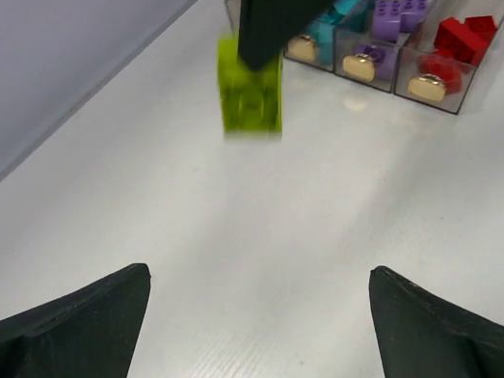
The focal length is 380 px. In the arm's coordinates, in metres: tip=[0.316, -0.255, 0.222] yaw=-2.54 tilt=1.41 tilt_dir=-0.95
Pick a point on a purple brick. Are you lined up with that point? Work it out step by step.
Purple brick: at (387, 10)
Where the gripper would land if lowered vertically: (295, 367)
Error right in the picture ≈ 0.133 m
Error up in the picture ≈ 0.405 m
Picture right, in the arm's axes = (cos(yaw), sin(yaw)) = (cos(-2.54), sin(-2.54)) = (-0.824, -0.566)
Picture up, in the arm's axes = (-sin(yaw), cos(yaw)) = (0.566, -0.824)
Move = error right · picture right + error up · picture up = 0.133 · (-0.824, -0.566) + 0.405 · (0.566, -0.824) = (0.120, -0.409) m
New position = tip + move = (0.316, -0.255) + (0.120, -0.409) = (0.436, -0.664) m
Length of the move = √(0.120² + (-0.409)²) = 0.426 m
Lined up (within 0.02 m)? 0.426 ≥ 0.02, so no
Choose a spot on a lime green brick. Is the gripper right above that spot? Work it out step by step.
Lime green brick: at (251, 94)
Where the gripper would land if lowered vertically: (295, 367)
Error right in the picture ≈ -0.001 m
Error up in the picture ≈ 0.085 m
Picture right, in the arm's axes = (cos(yaw), sin(yaw)) = (cos(-2.54), sin(-2.54)) = (-0.824, -0.566)
Picture up, in the arm's axes = (-sin(yaw), cos(yaw)) = (0.566, -0.824)
Move = error right · picture right + error up · picture up = -0.001 · (-0.824, -0.566) + 0.085 · (0.566, -0.824) = (0.049, -0.069) m
New position = tip + move = (0.316, -0.255) + (0.049, -0.069) = (0.365, -0.324) m
Length of the move = √(0.049² + (-0.069)²) = 0.085 m
Lined up (within 0.02 m)? 0.085 ≥ 0.02, so no
